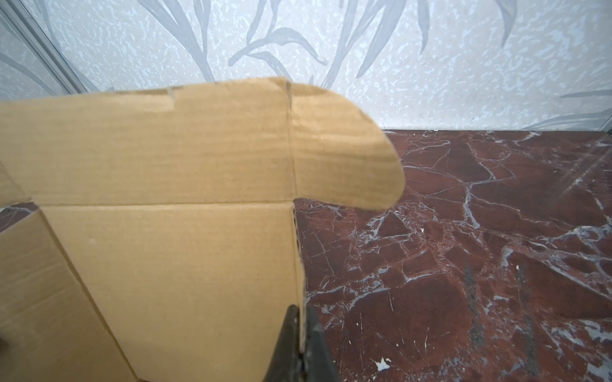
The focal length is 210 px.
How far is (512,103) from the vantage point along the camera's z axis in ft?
1.379

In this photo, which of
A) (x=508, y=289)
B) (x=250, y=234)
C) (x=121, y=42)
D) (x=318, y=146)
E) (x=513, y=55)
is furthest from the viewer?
(x=121, y=42)

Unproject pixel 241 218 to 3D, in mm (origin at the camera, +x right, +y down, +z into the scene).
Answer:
(-23, 10, 88)

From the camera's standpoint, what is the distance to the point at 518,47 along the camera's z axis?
365mm

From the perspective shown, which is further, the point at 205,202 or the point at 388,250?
the point at 388,250

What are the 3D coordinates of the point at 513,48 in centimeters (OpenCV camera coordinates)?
(36.6, -23.1, 36.7)

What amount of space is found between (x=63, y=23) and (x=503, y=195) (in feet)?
2.996

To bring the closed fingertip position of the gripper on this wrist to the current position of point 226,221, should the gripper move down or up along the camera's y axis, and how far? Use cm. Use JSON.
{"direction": "up", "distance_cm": 3.9}

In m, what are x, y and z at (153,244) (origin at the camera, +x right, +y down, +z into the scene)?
(-0.067, 0.022, 0.101)

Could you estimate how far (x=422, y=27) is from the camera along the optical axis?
0.371 m

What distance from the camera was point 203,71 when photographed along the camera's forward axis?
0.497 metres

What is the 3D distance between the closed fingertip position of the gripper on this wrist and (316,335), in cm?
2.2

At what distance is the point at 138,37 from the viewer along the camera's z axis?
0.472 meters

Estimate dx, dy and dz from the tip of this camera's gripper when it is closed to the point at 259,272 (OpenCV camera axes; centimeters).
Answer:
(-1.7, -1.6, 0.6)

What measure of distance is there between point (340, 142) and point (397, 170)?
19 millimetres

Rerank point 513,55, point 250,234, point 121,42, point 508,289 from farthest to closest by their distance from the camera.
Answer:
point 121,42 > point 513,55 > point 508,289 > point 250,234

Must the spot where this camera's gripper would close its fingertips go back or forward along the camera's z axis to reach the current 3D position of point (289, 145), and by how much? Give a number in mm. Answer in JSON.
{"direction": "back", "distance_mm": 23}

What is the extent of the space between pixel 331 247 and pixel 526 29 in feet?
1.500

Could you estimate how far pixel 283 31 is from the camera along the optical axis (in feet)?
1.362

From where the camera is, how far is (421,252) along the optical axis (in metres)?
0.276

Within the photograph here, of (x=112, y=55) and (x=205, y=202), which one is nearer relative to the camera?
(x=205, y=202)

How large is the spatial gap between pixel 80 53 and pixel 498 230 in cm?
90.2

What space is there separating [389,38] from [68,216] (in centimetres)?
48.3

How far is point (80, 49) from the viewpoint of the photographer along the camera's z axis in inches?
20.13

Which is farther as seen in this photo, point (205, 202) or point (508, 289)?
point (508, 289)

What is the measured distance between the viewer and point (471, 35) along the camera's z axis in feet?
1.200

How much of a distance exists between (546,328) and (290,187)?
31.0 cm
